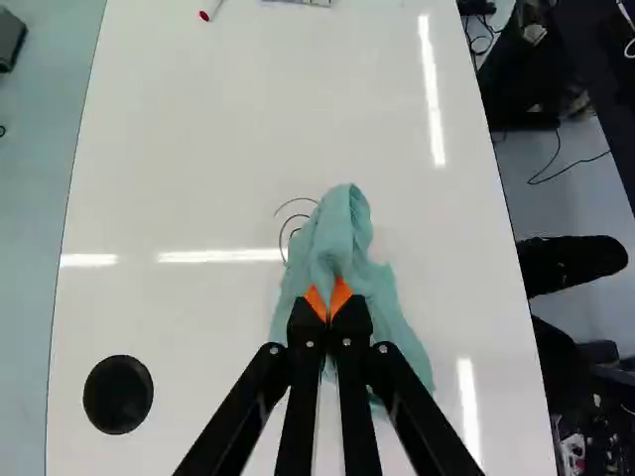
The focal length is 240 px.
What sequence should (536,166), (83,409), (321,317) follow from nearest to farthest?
(321,317) < (83,409) < (536,166)

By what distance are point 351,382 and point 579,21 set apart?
3.149 feet

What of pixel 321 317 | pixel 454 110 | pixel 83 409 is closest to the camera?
pixel 321 317

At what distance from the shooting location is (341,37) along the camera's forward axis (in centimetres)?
36.2

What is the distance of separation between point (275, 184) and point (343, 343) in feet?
0.82

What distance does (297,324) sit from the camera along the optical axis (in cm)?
13.6

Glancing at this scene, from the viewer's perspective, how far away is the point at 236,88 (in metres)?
0.34

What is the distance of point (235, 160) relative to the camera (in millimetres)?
326

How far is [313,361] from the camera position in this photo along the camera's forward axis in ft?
0.39

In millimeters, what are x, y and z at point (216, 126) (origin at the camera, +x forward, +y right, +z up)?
(334, -157, 174)

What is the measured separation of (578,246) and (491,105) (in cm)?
73.4

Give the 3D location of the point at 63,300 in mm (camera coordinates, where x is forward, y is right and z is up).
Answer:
(290, -335, -66)

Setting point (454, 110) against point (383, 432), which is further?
point (454, 110)

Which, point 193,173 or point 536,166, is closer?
point 193,173

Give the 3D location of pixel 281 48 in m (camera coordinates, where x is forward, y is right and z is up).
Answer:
(0.358, -0.071, 0.307)

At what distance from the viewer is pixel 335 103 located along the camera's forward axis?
34.3 cm

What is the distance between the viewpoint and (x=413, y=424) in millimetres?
92

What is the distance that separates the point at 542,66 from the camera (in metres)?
0.89

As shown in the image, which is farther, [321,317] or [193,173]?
[193,173]

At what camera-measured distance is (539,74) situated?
93.1cm

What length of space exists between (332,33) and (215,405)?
1.770 ft

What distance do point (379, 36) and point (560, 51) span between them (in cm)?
96.2

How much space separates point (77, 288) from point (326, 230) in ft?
1.10
